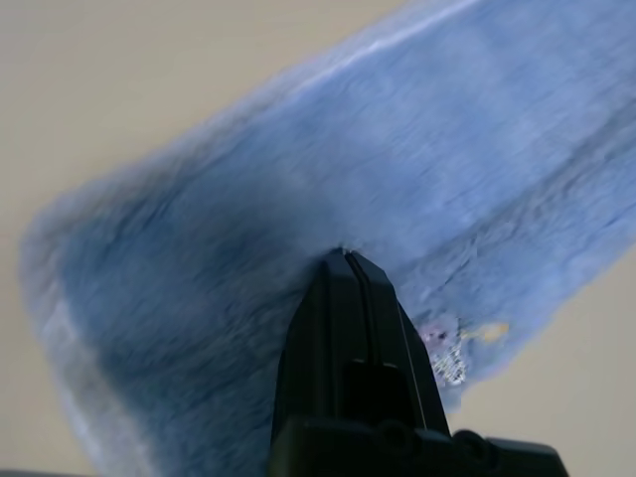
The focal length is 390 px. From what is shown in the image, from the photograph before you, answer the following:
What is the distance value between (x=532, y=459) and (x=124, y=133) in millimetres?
125

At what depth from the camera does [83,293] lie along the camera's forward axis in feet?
0.341

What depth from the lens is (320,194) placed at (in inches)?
4.63

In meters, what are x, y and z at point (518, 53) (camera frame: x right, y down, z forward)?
(0.069, -0.064, 0.133)

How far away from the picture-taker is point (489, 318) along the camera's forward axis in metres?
0.126

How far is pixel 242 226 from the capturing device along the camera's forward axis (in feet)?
0.372

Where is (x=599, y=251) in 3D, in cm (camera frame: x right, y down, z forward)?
(9.7, 0.4, 13.3)

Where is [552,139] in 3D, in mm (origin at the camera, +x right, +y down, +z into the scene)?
(80, -35, 133)

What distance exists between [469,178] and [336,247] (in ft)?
0.162

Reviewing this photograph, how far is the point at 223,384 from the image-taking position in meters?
0.110

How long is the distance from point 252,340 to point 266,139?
0.190ft

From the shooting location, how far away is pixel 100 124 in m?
0.114

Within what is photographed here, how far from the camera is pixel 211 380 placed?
109 millimetres

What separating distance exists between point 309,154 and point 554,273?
0.090m

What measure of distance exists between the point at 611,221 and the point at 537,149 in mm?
36

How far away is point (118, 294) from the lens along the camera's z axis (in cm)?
10.6

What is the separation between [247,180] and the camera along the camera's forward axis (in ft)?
0.372

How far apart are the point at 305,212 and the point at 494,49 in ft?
0.283
